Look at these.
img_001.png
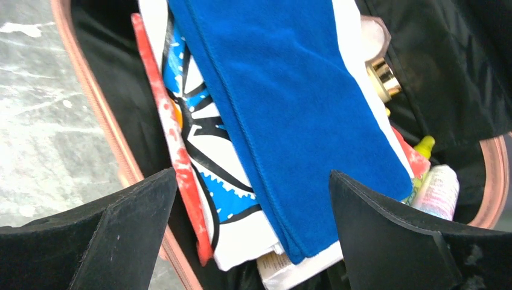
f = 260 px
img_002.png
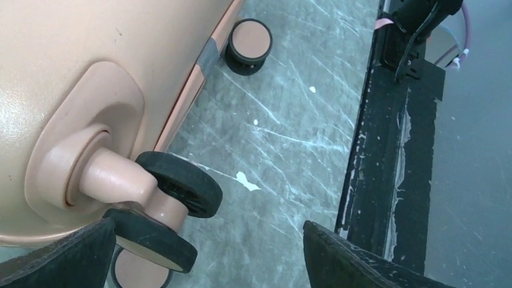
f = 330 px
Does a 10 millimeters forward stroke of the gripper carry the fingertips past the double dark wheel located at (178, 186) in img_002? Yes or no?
no

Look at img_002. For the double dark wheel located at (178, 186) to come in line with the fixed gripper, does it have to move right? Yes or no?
yes

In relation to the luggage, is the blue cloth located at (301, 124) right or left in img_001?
left

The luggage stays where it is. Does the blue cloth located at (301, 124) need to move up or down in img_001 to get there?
up

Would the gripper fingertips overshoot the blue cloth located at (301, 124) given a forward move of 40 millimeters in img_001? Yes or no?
no

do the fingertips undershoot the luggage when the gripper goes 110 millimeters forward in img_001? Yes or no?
yes

